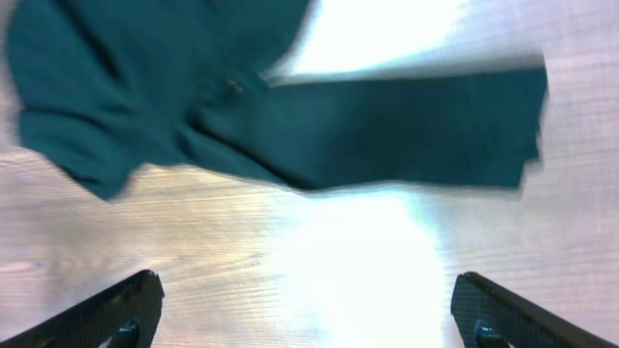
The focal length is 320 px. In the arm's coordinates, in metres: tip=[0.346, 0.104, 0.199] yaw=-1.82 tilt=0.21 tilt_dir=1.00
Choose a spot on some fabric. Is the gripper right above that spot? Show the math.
Fabric: at (145, 92)
Where the gripper would land: (353, 132)
Offset right in the image ≈ -0.213 m
Offset up in the image ≈ 0.029 m
Image right, in the arm's axes = (cos(yaw), sin(yaw)) = (cos(-1.82), sin(-1.82)) = (-0.247, -0.969)
Image up, in the arm's axes = (-sin(yaw), cos(yaw)) = (0.969, -0.247)
Move = offset right × image right + offset up × image up = -0.213 × (-0.247, -0.969) + 0.029 × (0.969, -0.247) = (0.081, 0.199) m
Goal = tip + move = (0.346, 0.104) + (0.081, 0.199) = (0.427, 0.303) m
Distance to move = √(0.081² + 0.199²) = 0.215 m
Lined up (within 0.02 m)? 0.215 ≥ 0.02, so no
